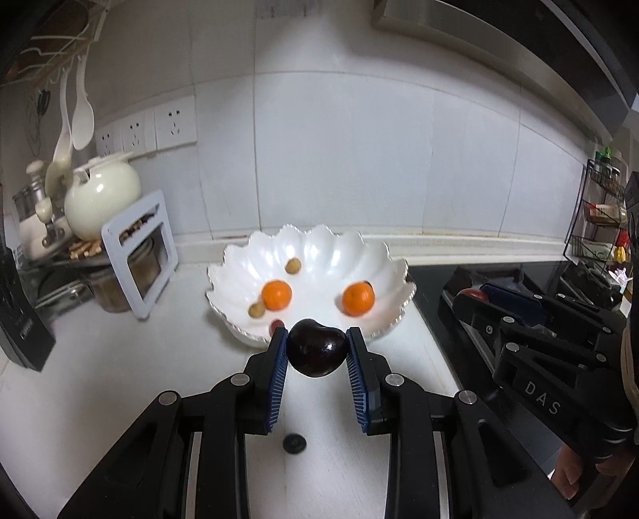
the dark cherry at (317, 353) camera distance: 10.6 cm
depth to pixel (396, 275): 35.4 cm
pixel (379, 294) z distance from camera: 36.4 cm
pixel (395, 185) range from camera: 44.0 cm
pixel (264, 144) z-depth: 38.0 cm
camera range gap pixel (471, 123) over pixel (276, 478): 20.3 cm
depth at pixel (484, 395): 21.6 cm
distance between pixel (264, 144) and the dark cherry at (317, 353): 38.6 cm
